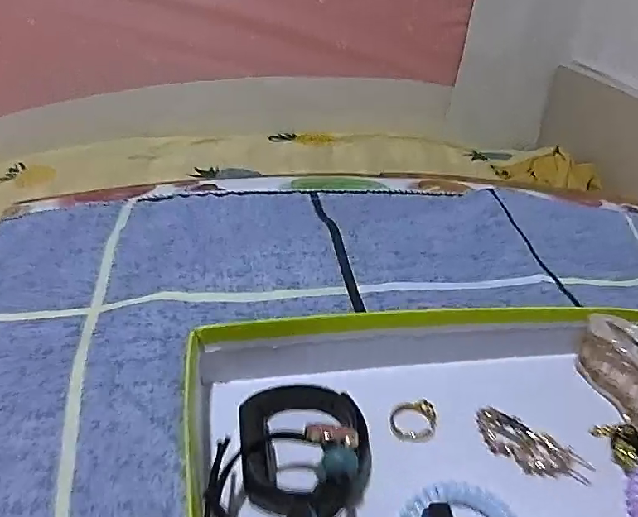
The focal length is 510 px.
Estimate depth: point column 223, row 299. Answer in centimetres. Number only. 30.1
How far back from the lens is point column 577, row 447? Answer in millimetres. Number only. 215
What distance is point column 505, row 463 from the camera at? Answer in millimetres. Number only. 206
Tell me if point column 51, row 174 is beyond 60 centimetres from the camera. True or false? True.
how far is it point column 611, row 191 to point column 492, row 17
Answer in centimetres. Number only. 57.6
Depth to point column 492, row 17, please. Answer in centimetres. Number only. 126.1
